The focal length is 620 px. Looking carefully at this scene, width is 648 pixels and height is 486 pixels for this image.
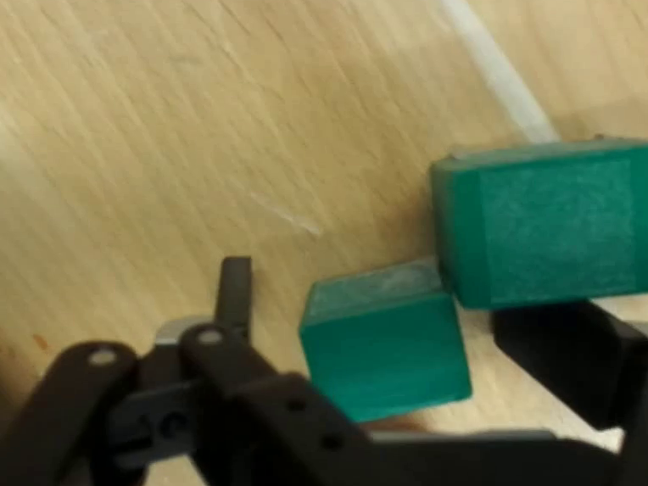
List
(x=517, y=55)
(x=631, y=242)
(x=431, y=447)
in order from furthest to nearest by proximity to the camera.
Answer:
(x=517, y=55), (x=631, y=242), (x=431, y=447)

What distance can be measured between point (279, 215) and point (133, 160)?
0.040m

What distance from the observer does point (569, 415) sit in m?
0.165

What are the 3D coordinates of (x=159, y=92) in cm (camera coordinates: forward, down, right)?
(15.5, -3.8, -4.1)

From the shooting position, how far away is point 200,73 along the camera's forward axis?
154 mm

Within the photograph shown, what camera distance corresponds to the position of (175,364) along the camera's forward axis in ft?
0.381

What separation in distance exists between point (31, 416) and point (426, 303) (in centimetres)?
7.6

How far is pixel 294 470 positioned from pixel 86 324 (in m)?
0.109

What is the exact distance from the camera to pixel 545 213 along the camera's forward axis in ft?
0.382

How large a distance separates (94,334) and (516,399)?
11.5cm

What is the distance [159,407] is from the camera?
0.360 feet

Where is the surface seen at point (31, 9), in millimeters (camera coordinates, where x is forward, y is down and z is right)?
(153, -58, -73)

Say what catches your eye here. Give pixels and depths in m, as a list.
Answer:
- green block (385, 351): 0.129 m

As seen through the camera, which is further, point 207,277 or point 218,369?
point 207,277

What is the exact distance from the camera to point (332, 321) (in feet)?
0.427

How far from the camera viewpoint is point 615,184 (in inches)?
4.47

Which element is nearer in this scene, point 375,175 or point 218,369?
point 218,369

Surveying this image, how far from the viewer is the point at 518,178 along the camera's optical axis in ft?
0.381
